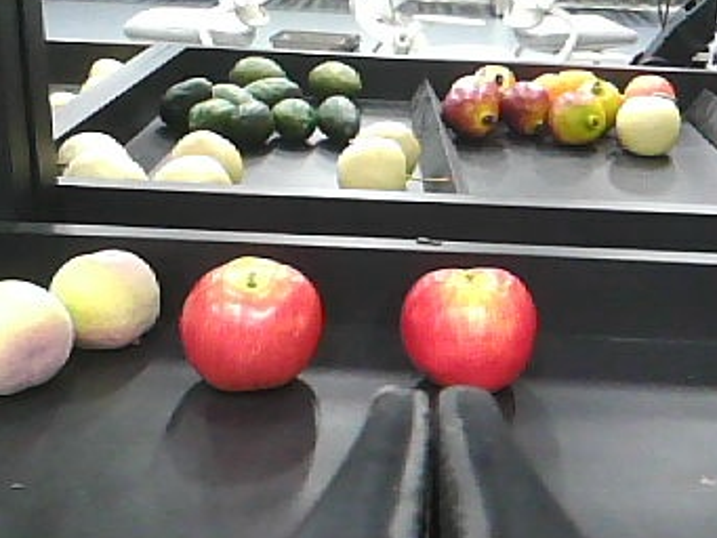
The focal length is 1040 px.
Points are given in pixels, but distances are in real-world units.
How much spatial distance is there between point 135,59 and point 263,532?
1024 mm

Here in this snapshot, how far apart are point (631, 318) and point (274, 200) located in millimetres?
330

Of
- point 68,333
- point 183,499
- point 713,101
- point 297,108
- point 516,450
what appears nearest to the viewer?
point 516,450

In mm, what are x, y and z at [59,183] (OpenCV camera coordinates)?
(-263, -76, 941)

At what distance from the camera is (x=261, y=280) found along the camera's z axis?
2.412 ft

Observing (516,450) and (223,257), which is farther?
(223,257)

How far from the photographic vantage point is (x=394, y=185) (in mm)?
1070

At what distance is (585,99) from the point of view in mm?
1370

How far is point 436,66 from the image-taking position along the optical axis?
1594 millimetres

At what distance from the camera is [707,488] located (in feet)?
2.12

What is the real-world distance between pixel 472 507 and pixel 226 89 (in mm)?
1337

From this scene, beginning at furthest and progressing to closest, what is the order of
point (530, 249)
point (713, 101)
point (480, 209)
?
point (713, 101), point (480, 209), point (530, 249)

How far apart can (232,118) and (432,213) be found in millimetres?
458

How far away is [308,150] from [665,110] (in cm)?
46.4

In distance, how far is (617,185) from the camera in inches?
48.11

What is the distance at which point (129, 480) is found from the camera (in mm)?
654

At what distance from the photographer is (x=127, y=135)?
132.2 cm

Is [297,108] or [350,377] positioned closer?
[350,377]

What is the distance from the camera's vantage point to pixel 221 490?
2.110 feet

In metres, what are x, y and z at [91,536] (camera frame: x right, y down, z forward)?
(-0.147, 0.148, 0.601)

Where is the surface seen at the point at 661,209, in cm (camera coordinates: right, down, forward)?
(27.2, -5.4, 92.6)

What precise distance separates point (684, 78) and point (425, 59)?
0.40 metres

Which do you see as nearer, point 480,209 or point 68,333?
point 68,333
